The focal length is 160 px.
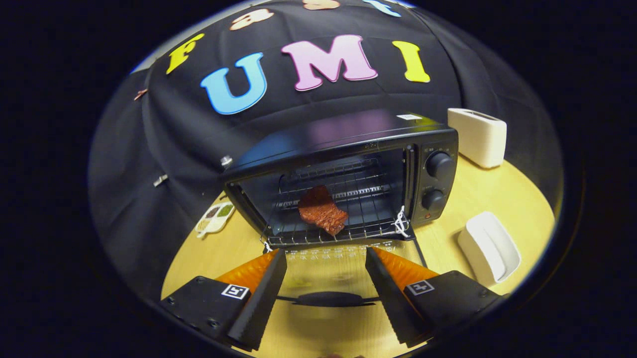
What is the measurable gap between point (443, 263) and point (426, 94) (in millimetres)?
822

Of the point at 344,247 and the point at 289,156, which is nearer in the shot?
the point at 289,156

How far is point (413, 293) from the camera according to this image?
57 mm

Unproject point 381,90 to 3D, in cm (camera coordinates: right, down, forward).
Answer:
(25.3, -47.3, 56.1)

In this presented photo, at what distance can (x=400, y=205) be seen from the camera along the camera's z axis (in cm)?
20.8

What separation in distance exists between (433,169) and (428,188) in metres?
0.038

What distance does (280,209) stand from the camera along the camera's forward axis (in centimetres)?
31.6

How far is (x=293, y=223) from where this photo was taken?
0.963 feet

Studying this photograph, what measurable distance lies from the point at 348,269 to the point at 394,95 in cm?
75.7

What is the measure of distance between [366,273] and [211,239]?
40.5cm

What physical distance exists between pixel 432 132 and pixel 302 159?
0.146 meters

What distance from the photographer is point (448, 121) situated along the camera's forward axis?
1.345ft

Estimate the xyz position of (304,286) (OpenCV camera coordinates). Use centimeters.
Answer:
(-2.8, 17.4, 19.9)

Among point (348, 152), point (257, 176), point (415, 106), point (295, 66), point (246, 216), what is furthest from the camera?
point (415, 106)

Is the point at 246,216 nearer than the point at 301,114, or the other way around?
the point at 246,216

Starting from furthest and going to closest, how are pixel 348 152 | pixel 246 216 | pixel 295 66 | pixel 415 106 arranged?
pixel 415 106 → pixel 295 66 → pixel 246 216 → pixel 348 152

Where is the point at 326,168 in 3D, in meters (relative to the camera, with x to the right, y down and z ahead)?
(0.008, -0.052, 0.426)

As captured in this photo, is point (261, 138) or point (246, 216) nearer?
point (246, 216)

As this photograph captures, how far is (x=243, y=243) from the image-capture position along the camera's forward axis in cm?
31.6

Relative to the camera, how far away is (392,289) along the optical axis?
0.238 feet

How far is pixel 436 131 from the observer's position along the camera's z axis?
13.7 centimetres

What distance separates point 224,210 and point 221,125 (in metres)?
0.461

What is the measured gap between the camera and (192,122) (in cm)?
53.9
